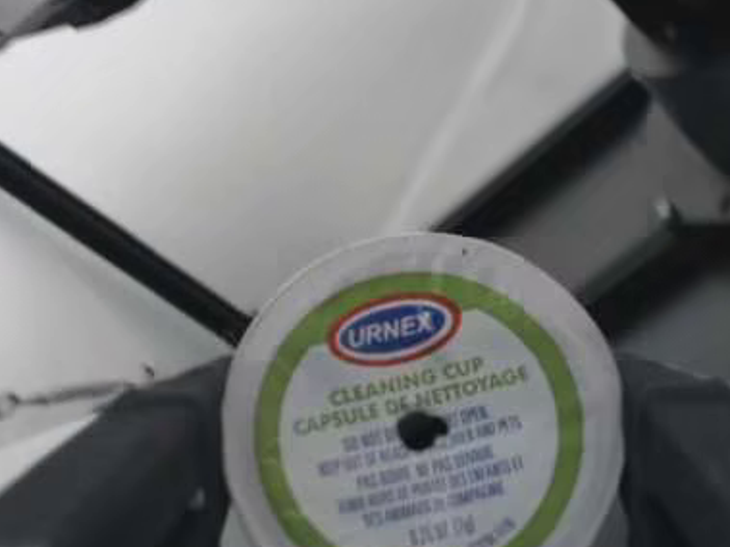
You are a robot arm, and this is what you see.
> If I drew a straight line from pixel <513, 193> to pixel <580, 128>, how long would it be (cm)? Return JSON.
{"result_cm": 6.2}
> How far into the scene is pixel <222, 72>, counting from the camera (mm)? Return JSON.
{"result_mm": 868}
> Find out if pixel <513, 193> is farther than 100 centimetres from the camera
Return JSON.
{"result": false}
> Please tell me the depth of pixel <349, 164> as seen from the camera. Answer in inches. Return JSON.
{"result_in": 36.2}
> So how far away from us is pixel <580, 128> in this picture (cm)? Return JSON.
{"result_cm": 76.1}
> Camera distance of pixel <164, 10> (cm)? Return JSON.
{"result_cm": 84.0}
